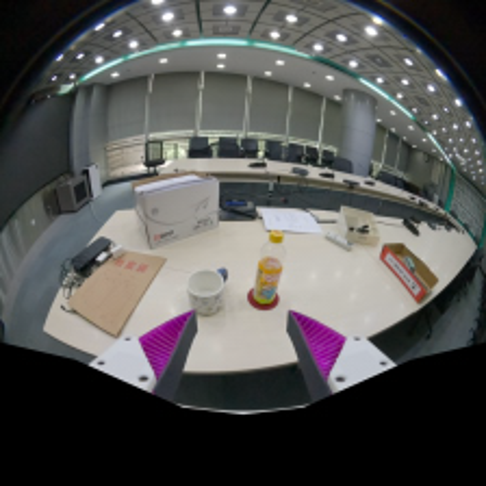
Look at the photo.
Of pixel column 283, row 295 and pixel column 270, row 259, pixel column 270, row 259 is higher.
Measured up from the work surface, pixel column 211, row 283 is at 0.04 meters.
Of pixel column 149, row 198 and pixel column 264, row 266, pixel column 264, row 266 is lower.
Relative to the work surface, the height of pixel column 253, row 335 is 0.00 meters.
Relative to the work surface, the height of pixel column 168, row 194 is 0.20 meters.
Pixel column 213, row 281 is 0.05 meters above the work surface.
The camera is 0.42 meters above the work surface.
